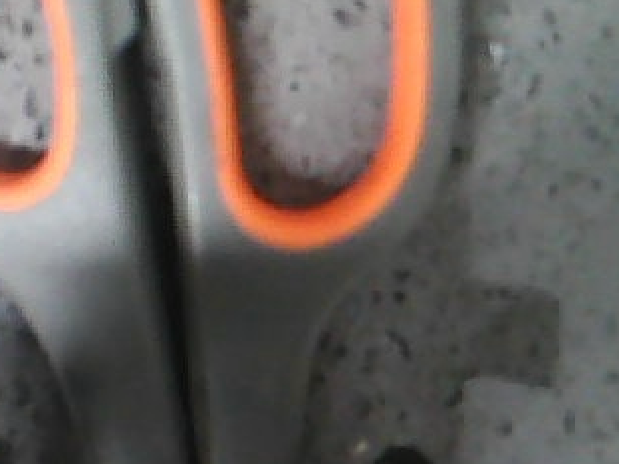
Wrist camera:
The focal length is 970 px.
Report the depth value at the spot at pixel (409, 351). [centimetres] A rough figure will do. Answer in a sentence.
The range from the camera to the spot at pixel (409, 351) is 13 centimetres.

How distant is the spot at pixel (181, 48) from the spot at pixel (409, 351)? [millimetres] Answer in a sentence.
The vector from the spot at pixel (409, 351) to the spot at pixel (181, 48) has a length of 50 millimetres.

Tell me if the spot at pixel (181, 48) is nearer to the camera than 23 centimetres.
yep

